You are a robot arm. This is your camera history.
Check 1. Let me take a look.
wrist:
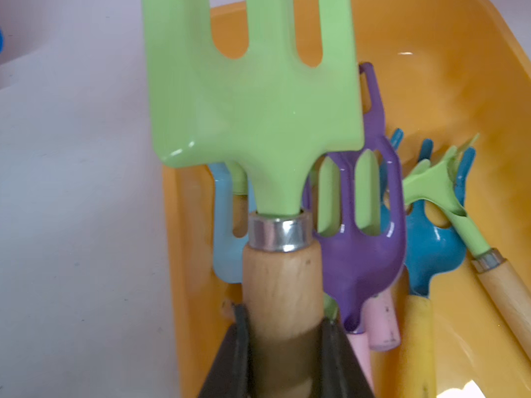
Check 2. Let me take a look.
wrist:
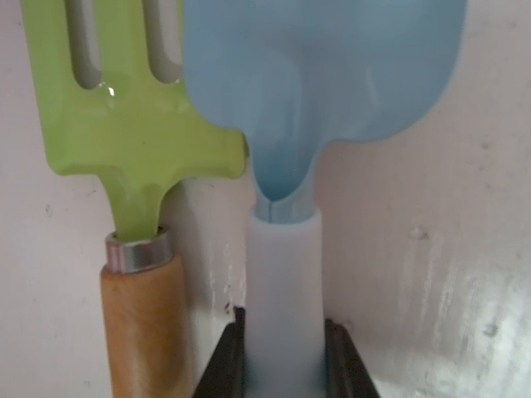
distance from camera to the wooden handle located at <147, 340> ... 3.9 in
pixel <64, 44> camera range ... 3.9 in
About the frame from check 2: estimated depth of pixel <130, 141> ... 3.7 in
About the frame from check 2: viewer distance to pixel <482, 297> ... 3.3 in
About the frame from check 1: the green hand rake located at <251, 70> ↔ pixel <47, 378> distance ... 9.7 in
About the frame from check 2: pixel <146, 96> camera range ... 3.6 in
